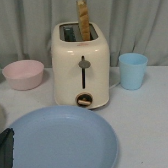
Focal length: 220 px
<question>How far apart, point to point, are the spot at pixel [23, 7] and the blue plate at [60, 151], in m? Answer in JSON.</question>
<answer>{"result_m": 0.397}</answer>
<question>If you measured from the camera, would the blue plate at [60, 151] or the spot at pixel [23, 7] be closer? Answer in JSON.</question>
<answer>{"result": "blue plate at [60, 151]"}</answer>
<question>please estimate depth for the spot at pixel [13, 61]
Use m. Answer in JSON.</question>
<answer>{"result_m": 0.704}</answer>
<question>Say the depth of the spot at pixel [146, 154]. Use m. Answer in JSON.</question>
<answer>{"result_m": 0.423}</answer>
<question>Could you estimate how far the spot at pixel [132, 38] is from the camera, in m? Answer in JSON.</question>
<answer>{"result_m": 0.659}</answer>
